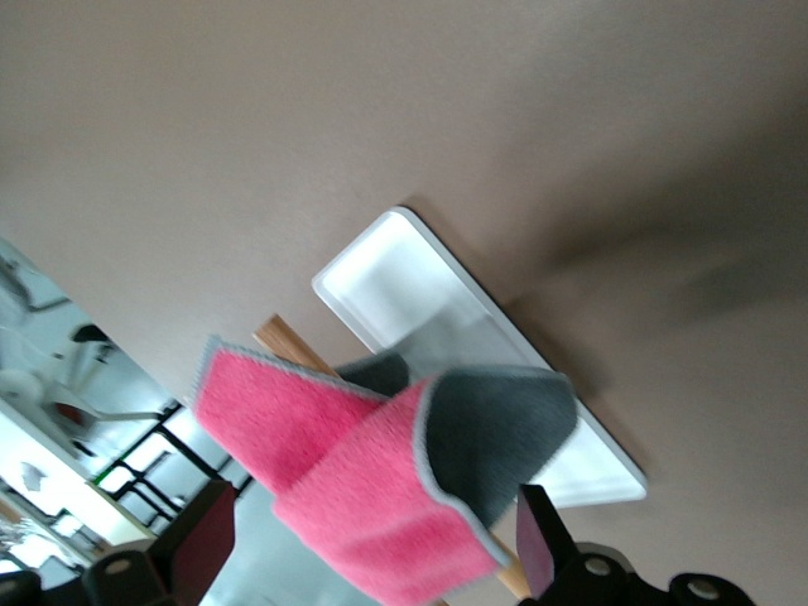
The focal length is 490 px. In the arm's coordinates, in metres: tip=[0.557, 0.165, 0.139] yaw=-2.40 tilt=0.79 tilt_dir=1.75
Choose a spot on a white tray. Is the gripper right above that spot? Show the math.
White tray: at (397, 287)
Spot straight below the gripper: (513, 265)
Offset right in the image: about -0.069 m
Offset up in the image: about -0.035 m
Image right, in the arm's axes = (cos(yaw), sin(yaw)) = (cos(-2.40), sin(-2.40)) = (-0.737, -0.675)
Image up, in the arm's axes = (-sin(yaw), cos(yaw)) = (0.675, -0.737)
Move = offset right * image right + offset up * image up = -0.069 * (-0.737, -0.675) + (-0.035) * (0.675, -0.737) = (0.027, 0.072) m
New position = tip + move = (0.557, 0.165) + (0.027, 0.072) = (0.584, 0.237) m
Distance to move = sqrt(0.027^2 + 0.072^2) = 0.077 m
Lined up (within 0.02 m)? 0.077 >= 0.02, so no
